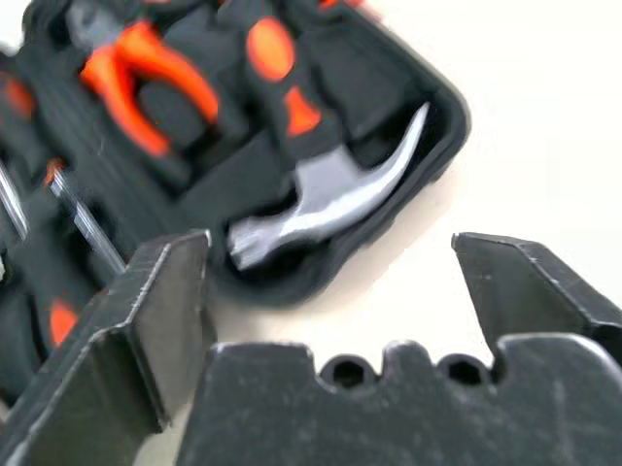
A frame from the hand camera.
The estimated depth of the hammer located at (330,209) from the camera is 15.9 centimetres.
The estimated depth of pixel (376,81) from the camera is 17.4 centimetres.
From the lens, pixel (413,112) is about 17.0 centimetres away.
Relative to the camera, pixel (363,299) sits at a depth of 15.7 centimetres.
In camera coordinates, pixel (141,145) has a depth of 18.1 centimetres.
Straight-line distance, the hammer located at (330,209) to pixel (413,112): 5.9 centimetres.
